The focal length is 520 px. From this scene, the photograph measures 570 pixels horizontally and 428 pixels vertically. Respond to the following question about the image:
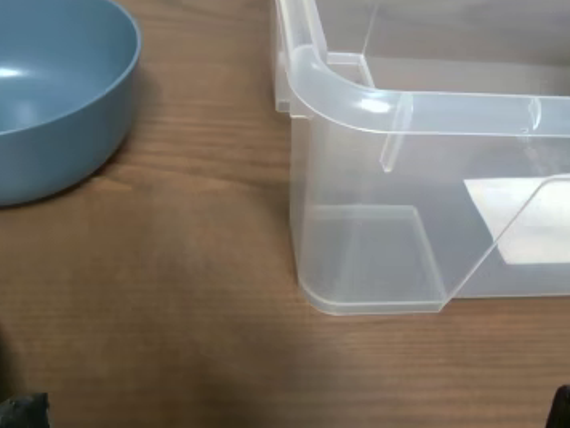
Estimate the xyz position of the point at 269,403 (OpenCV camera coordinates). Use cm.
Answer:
(-0.7, 8.4, 22.7)

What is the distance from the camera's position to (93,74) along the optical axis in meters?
0.35

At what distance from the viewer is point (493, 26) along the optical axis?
1.416ft

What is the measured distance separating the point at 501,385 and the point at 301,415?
9.8cm

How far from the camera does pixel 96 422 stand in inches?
8.41

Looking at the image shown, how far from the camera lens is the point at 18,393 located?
0.22m

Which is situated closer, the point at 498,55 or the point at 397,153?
the point at 397,153

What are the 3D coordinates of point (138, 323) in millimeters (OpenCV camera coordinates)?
(-70, 52, 248)

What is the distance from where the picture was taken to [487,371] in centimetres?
24.8

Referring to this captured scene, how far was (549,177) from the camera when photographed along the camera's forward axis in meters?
0.19

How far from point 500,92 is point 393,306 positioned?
0.24 meters

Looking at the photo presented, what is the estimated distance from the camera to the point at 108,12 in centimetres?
32.4

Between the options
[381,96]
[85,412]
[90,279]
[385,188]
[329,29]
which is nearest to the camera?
[381,96]

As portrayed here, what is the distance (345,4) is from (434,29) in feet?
0.26

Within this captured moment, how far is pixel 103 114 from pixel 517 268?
0.22 m

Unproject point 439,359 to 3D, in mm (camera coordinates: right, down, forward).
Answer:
(75, 71, 250)

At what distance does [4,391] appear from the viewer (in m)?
0.22

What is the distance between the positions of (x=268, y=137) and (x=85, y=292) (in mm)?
160

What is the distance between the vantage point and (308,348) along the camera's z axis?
0.25m

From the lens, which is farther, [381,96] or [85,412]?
[85,412]

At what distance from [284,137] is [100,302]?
16.7 centimetres

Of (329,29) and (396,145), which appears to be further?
(329,29)

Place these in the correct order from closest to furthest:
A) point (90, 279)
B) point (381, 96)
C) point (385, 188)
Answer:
point (381, 96)
point (385, 188)
point (90, 279)
